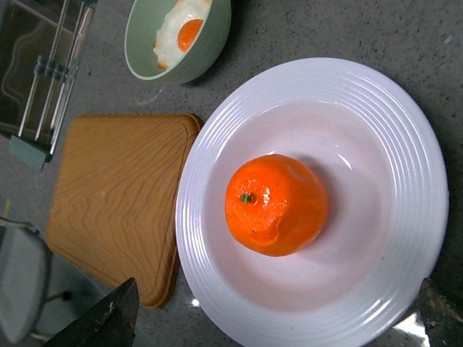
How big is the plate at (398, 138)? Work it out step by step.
Real span ≈ 21.1 cm
Edge pixels: (243, 346), (379, 73)
Apparent span = √((379 − 243)² + (346 − 73)²) = 305 px
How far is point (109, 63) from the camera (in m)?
0.519
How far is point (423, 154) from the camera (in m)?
0.198
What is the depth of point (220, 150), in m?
0.300
